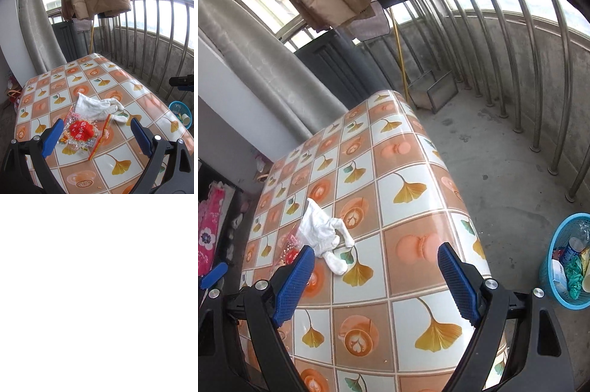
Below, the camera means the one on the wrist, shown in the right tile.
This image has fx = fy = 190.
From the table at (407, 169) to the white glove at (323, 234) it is 7.0 inches.
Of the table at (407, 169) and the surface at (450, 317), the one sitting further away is the table at (407, 169).
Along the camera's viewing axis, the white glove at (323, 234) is 11.4 inches out.
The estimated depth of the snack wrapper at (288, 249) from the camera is 13.0 inches.
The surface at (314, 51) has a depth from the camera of 25.1 inches.
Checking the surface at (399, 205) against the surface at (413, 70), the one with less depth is the surface at (399, 205).
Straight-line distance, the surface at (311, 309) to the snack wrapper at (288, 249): 5.9 inches.
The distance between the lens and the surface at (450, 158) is 35.3 inches.
